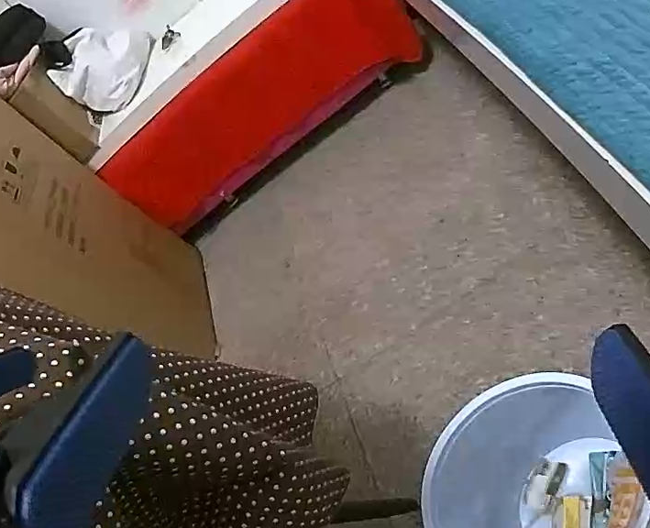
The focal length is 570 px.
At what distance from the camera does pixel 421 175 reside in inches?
45.70

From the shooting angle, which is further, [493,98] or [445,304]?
[493,98]

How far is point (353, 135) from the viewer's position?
134.9cm

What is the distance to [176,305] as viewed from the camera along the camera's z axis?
124.0 cm

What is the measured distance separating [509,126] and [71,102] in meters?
1.017

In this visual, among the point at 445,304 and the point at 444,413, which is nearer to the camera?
the point at 444,413

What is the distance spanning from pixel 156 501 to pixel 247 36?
1031 mm

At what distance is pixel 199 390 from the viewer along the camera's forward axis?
0.480 metres

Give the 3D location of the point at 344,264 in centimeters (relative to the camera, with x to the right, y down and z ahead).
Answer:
(4.0, 0.1, 117.5)

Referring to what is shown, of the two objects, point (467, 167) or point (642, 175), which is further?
point (467, 167)

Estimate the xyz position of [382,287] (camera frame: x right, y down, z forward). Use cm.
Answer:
(11.0, 4.5, 108.9)

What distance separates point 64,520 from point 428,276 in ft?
3.229

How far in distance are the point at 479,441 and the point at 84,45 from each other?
1213 mm

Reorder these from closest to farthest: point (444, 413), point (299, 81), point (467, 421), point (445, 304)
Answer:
point (467, 421), point (444, 413), point (445, 304), point (299, 81)

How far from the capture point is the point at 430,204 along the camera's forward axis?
111.1 cm

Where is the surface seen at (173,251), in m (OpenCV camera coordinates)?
(-0.372, -0.024, 1.360)

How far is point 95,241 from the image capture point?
43.08 inches

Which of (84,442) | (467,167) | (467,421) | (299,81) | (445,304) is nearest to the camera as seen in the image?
(84,442)

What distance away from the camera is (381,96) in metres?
1.353

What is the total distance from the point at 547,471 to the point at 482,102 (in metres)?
0.776

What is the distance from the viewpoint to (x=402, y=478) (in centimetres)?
87.8

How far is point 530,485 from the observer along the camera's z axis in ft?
2.369

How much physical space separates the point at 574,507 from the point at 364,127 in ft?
3.209
